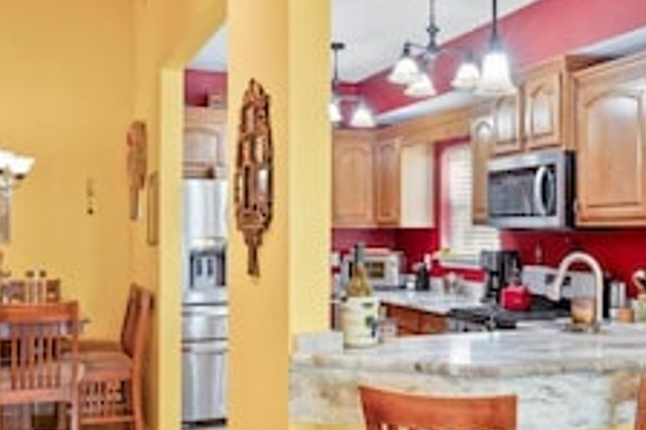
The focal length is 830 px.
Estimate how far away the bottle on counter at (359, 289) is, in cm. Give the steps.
Edges: (359, 244), (359, 346)
Physical size ≈ 32.1 cm
Apparent size = 346 - 244 = 102 px
Depth = focal length · physical size / apparent size = 830 · 32.1 / 102 = 261.2 cm
